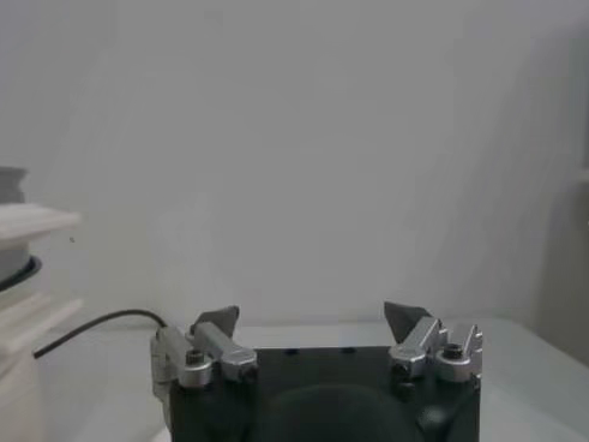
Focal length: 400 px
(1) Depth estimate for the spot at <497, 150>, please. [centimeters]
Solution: Approx. 55.2cm
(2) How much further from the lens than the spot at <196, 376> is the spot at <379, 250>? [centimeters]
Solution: Approx. 42.1cm
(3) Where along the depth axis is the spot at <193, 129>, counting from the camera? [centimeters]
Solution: Approx. 52.1cm
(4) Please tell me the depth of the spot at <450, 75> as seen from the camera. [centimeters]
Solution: Approx. 53.3cm
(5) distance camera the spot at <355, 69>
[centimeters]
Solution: Approx. 52.4cm
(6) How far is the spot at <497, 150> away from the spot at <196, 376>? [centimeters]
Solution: Approx. 54.5cm
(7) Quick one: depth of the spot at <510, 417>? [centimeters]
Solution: Approx. 34.2cm
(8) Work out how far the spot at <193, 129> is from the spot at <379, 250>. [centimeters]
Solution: Approx. 30.3cm
